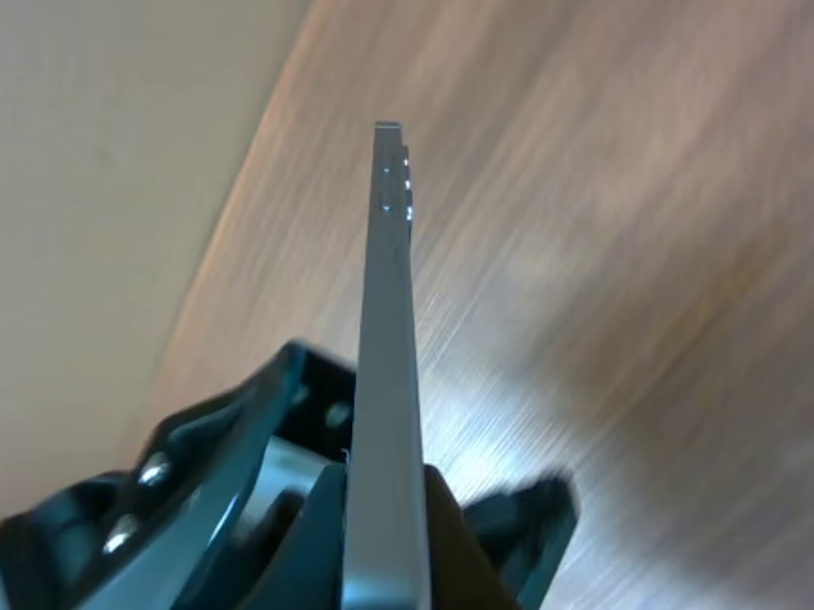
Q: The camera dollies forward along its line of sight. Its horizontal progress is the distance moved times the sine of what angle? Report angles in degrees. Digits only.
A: 44
